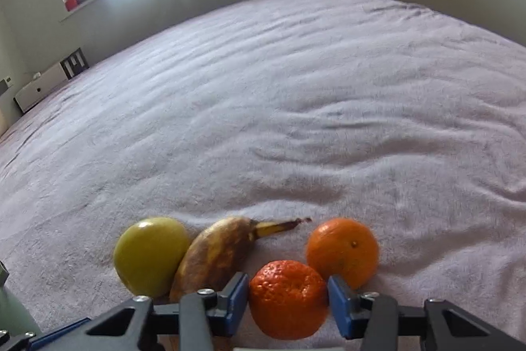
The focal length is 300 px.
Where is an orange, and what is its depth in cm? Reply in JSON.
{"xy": [288, 292], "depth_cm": 12.4}
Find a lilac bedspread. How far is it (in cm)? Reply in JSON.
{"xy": [405, 120], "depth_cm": 29.8}
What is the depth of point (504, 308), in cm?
15.4
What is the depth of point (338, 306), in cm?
10.8
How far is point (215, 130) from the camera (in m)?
0.36
